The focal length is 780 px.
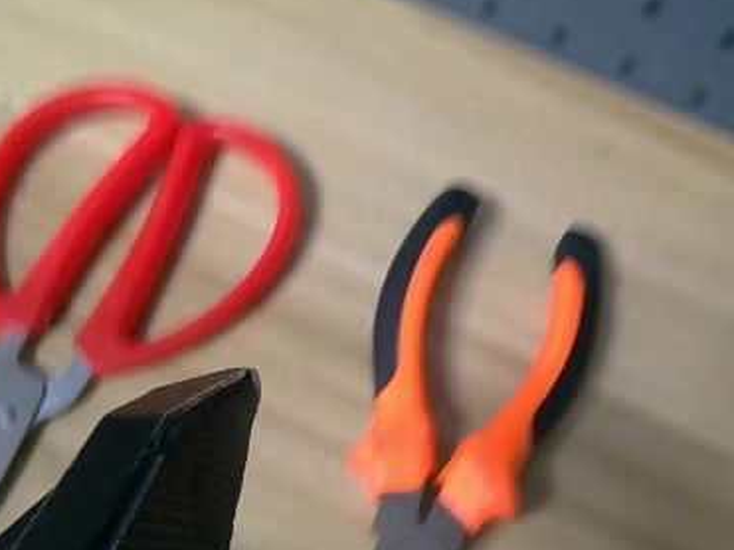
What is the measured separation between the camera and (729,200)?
237 mm

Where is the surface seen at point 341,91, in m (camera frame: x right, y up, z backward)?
(-0.008, 0.059, -0.260)

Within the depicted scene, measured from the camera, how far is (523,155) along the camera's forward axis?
0.246m

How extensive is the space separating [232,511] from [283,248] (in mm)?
134

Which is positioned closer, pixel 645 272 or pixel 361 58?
pixel 645 272

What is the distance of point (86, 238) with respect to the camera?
0.224 meters

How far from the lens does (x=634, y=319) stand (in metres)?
0.215

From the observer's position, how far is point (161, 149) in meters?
0.238

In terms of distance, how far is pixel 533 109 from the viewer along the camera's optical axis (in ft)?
0.838

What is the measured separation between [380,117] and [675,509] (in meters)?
0.148

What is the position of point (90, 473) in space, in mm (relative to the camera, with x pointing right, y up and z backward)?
(-25, -18, -71)

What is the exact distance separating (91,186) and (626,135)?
167 millimetres

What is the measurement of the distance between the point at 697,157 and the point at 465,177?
0.076 meters

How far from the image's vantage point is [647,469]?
0.195 metres

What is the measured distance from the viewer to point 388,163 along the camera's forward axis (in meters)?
0.246

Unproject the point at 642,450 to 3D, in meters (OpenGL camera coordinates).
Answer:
(0.073, -0.046, -0.198)

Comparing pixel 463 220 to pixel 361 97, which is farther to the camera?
pixel 361 97

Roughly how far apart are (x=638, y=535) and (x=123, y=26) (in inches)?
8.99

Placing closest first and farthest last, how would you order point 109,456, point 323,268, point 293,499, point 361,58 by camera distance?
point 109,456
point 293,499
point 323,268
point 361,58

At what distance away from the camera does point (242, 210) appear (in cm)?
23.5

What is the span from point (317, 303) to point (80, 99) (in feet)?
0.320

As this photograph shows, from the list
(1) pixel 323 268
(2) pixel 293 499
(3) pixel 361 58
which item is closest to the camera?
(2) pixel 293 499
